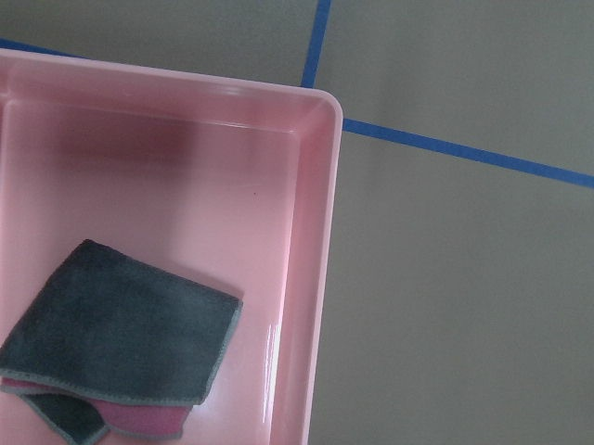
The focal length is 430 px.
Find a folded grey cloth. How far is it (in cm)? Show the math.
Pixel: (121, 337)
Endpoints: (21, 318), (208, 392)
Apparent span = sqrt((208 - 21)**2 + (392 - 318)**2) = 201 px
Real span ~ 14.8 cm
Depth = focal length * real span / apparent span = 430 * 14.8 / 201 = 31.7 cm
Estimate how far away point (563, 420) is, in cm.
39.2
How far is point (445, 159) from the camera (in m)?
0.359
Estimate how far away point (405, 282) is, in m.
0.363
